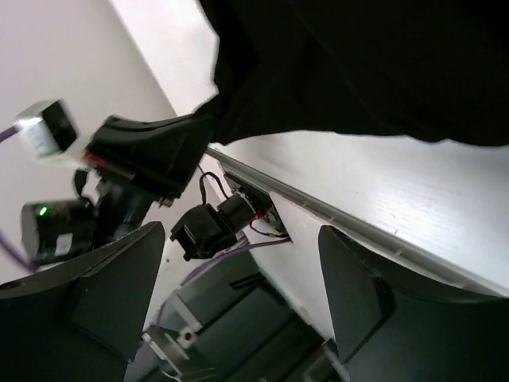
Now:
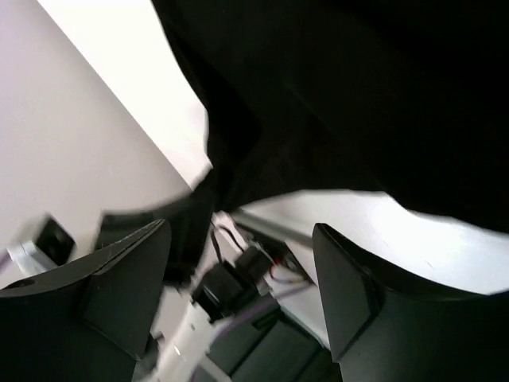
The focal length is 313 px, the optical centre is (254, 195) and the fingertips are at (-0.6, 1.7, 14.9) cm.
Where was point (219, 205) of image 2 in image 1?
[216, 135]
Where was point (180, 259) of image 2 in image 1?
[168, 174]
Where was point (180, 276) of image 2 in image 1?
[165, 192]
